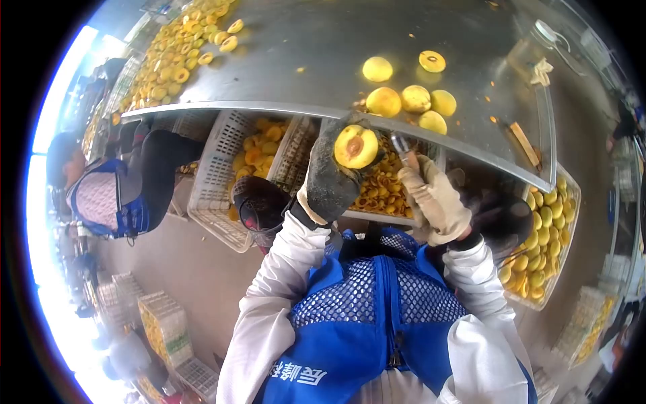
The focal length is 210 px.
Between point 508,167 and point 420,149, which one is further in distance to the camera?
point 420,149

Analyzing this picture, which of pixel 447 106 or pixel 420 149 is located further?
pixel 420 149

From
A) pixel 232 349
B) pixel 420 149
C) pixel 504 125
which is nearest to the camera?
pixel 232 349

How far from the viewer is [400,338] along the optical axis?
0.568ft

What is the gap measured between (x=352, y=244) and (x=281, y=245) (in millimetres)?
135

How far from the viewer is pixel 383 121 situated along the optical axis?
1.174 feet

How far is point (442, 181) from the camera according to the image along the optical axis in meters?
0.261

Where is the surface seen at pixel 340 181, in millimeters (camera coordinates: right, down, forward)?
(-4, -40, 305)

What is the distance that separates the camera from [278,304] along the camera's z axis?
0.898 ft

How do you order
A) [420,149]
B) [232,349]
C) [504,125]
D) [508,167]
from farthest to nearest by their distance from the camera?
1. [420,149]
2. [504,125]
3. [508,167]
4. [232,349]

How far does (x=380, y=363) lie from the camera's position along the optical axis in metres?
0.148

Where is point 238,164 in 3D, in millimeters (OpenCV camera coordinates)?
(-489, -208, 864)

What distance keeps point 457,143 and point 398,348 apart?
0.353 m

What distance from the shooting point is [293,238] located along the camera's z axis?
11.74 inches

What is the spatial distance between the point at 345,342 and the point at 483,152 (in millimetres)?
393

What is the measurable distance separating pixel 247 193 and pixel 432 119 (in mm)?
444

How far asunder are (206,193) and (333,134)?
0.716 metres

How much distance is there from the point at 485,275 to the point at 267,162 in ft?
2.412

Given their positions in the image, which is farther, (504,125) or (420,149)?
(420,149)

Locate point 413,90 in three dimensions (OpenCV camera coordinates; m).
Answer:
(0.151, -0.250, 0.368)

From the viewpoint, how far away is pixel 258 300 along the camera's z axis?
0.271m

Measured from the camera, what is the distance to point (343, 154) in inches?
11.72

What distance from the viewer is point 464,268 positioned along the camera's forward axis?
0.268 metres
